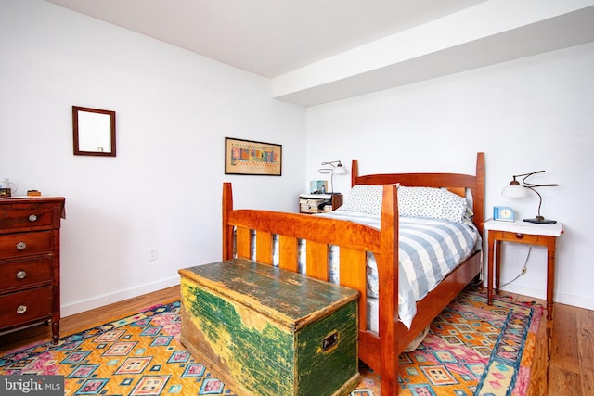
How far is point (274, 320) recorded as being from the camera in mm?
1273

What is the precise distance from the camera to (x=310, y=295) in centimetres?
147

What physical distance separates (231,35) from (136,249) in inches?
81.6

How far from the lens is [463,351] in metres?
1.87

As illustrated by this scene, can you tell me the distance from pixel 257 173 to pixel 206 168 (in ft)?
2.27

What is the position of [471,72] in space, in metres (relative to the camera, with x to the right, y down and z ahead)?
(1.68, -1.21, 2.93)

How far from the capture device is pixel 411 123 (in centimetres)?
336

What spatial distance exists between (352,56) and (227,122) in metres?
1.47

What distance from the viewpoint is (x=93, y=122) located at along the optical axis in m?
2.42

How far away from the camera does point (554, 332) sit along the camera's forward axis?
82.1 inches

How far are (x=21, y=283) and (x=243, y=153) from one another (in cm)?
225

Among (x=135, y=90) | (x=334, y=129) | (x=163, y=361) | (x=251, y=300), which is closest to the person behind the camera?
(x=251, y=300)

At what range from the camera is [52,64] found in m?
2.23

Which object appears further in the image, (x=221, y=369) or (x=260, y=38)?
(x=260, y=38)

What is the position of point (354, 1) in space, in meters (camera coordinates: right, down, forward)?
(0.41, -1.42, 2.19)

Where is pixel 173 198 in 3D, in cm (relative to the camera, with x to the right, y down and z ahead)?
(-120, 0, 294)

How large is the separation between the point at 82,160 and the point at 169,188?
73cm

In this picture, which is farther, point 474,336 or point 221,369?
point 474,336

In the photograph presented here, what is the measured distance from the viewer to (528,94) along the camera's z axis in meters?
2.65

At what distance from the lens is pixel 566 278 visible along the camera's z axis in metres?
2.54

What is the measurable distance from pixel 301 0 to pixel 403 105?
1727 millimetres

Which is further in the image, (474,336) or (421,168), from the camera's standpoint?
(421,168)

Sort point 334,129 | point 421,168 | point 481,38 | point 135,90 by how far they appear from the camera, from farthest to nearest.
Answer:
point 334,129
point 421,168
point 135,90
point 481,38
